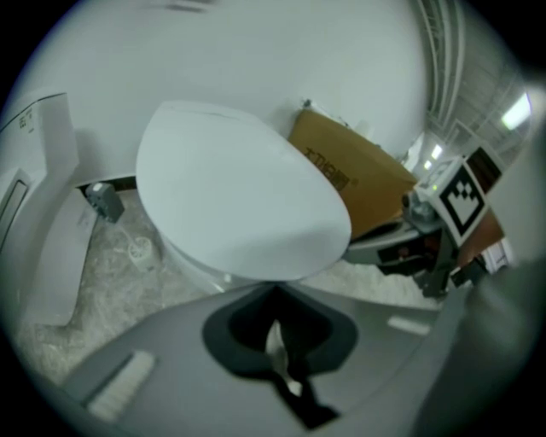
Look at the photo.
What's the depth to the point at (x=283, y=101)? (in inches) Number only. 23.7
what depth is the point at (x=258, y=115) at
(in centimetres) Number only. 61.7
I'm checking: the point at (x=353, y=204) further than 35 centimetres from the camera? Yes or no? Yes
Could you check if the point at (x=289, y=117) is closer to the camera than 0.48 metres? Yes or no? No
